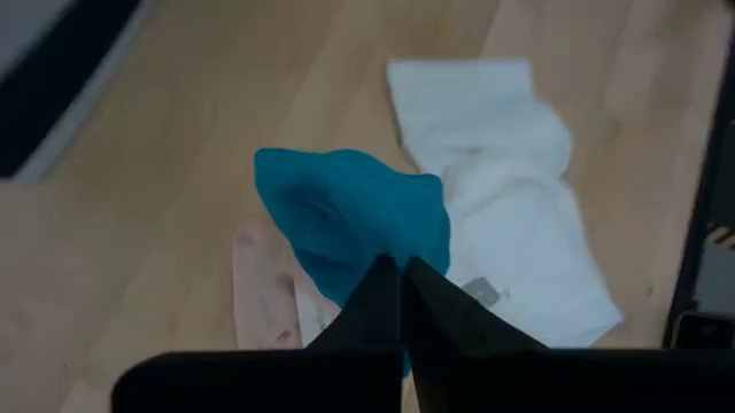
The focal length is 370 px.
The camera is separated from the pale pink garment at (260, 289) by 26 centimeters.
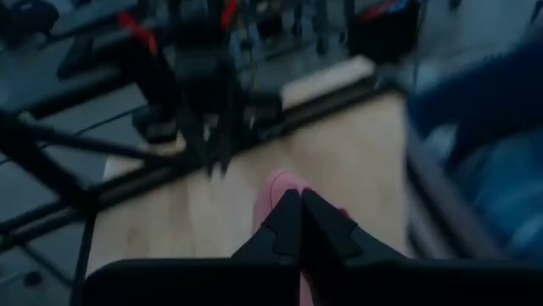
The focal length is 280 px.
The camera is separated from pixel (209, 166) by 34 centimeters.
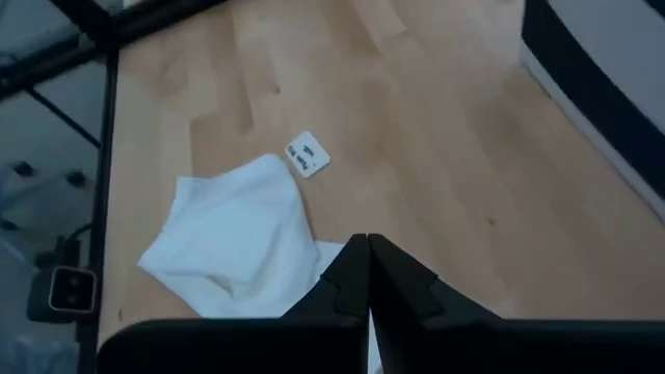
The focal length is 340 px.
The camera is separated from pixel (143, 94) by 50 centimeters.
